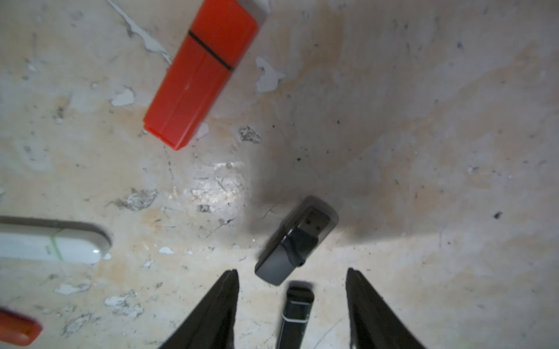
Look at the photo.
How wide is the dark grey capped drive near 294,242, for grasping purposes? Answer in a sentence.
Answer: From the image, the width of the dark grey capped drive near 294,242 is estimated at 2.1 cm.
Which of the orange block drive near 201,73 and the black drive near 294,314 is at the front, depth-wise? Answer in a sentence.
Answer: Between the orange block drive near 201,73 and the black drive near 294,314, the one closer to the camera is the orange block drive.
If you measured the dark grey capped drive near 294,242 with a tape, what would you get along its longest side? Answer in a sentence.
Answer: In the real world, the longest dimension of the dark grey capped drive near 294,242 is about 5.5 cm.
